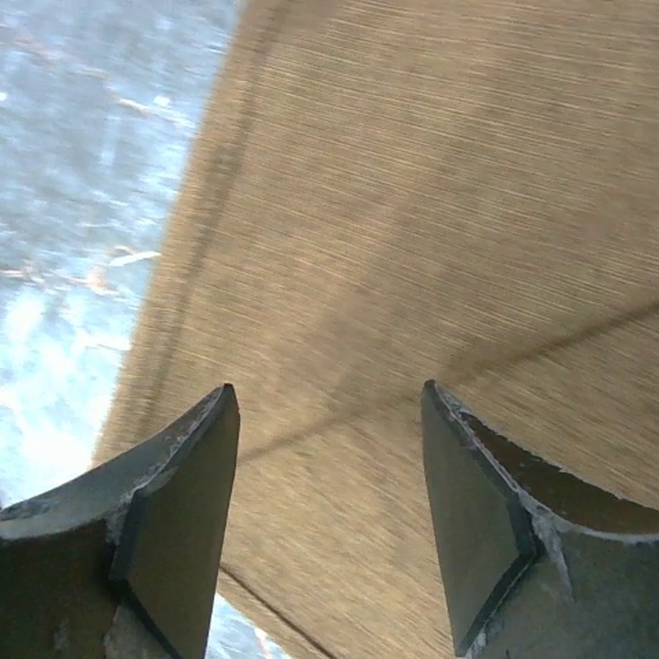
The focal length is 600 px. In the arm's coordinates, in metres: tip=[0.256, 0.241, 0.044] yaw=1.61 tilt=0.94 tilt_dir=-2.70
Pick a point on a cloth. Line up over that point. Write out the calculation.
Cloth: pixel (553, 205)
Spot straight below the gripper: (389, 380)
Gap right in the picture ≈ 0.048 m
Gap up in the picture ≈ 0.050 m
Picture right, in the arm's axes = (cos(yaw), sin(yaw)) = (cos(1.61), sin(1.61)) = (-0.039, 0.999)
Picture up, in the arm's axes = (-sin(yaw), cos(yaw)) = (-0.999, -0.039)
Move = gap right * picture right + gap up * picture up = 0.048 * (-0.039, 0.999) + 0.050 * (-0.999, -0.039) = (-0.052, 0.046) m
New position = tip + move = (0.256, 0.241) + (-0.052, 0.046) = (0.204, 0.287) m
Distance to move = sqrt((-0.052)^2 + 0.046^2) = 0.069 m
Lined up to begin with (within 0.02 m)? 0.069 >= 0.02, so no
